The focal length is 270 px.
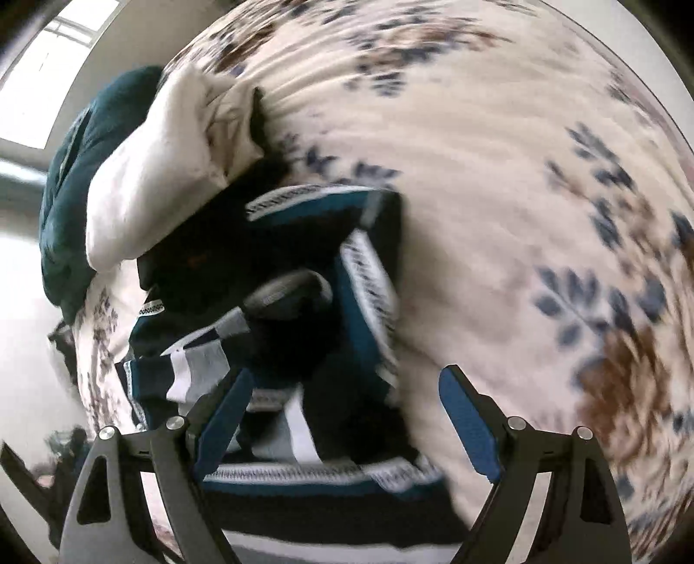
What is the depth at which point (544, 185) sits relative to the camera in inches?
5.96

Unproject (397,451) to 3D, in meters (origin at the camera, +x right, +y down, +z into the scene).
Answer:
(0.040, 0.120, 0.176)

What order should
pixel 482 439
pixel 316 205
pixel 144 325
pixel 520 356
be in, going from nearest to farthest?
1. pixel 482 439
2. pixel 520 356
3. pixel 316 205
4. pixel 144 325

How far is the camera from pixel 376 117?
0.218 meters

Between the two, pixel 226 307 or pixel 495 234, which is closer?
pixel 495 234

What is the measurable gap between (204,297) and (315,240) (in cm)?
15.0

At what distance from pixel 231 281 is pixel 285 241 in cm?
7.7

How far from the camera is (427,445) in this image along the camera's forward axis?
165 millimetres

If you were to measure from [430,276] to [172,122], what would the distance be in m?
0.304

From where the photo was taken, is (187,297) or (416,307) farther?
(187,297)

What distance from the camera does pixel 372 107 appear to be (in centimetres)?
22.1

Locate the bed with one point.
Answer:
(499, 182)

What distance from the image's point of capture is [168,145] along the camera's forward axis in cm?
19.6

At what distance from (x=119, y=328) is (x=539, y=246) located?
0.610 meters

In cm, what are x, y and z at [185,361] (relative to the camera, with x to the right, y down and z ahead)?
(-19.2, 8.0, 27.2)

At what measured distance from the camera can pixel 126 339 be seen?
0.354 m

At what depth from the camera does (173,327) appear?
290mm

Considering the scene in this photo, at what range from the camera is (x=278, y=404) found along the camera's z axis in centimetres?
21.8
